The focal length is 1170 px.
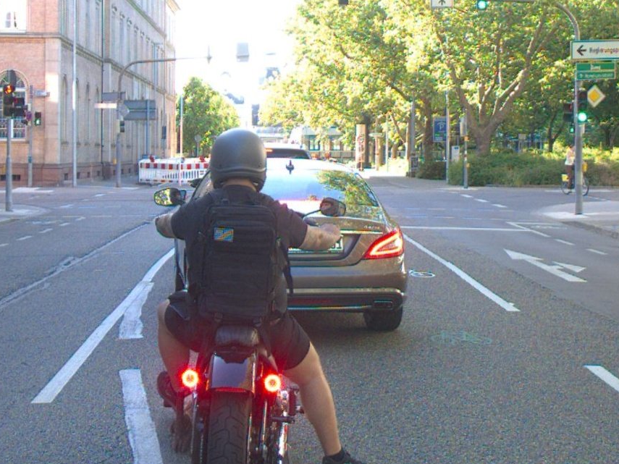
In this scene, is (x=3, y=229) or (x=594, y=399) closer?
(x=594, y=399)

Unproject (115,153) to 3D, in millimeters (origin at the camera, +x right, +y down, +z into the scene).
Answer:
(-10505, -4017, 63019)

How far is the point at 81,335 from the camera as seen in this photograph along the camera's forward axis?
9.98 m

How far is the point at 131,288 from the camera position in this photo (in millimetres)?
13444

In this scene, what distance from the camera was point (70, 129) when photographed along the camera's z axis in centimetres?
5063

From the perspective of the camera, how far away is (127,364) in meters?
8.53

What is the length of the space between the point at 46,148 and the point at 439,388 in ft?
138

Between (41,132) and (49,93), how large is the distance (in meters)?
1.59

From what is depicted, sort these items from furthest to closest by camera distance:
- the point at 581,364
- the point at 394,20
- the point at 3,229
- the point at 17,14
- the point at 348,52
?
the point at 348,52, the point at 394,20, the point at 17,14, the point at 3,229, the point at 581,364

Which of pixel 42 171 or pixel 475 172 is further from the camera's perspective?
pixel 475 172

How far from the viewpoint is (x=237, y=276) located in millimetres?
4991

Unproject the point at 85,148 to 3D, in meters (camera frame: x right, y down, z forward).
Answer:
(-10.52, -3.73, 54.80)

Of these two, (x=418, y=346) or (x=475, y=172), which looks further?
(x=475, y=172)

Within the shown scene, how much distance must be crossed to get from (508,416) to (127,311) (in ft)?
17.3

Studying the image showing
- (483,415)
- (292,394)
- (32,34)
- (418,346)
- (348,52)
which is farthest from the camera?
(348,52)

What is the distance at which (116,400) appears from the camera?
7394 mm

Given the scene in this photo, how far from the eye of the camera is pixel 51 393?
757cm

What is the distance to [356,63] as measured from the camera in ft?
237

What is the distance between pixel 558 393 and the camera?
7702 millimetres

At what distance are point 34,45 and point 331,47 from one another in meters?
31.2

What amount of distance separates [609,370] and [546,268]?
25.2 ft

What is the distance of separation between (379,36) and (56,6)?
25.8 metres

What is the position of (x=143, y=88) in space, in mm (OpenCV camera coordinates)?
(-10720, -8779, 74871)
